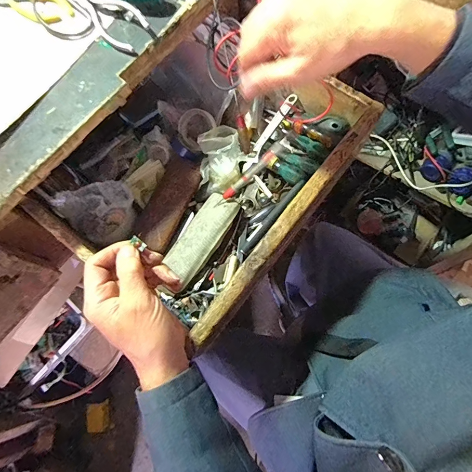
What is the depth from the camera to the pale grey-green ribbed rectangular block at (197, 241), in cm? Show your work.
Edges: (241, 205), (180, 289)
Actual size parallel to the image plane ≈ 14.6 cm
Apparent size = √((241 − 180)² + (289 − 205)²) = 104 px
Focal length ≈ 330 px
Distance = focal length × actual size ÷ apparent size = 330 × 14.6 ÷ 104 = 46.3 cm
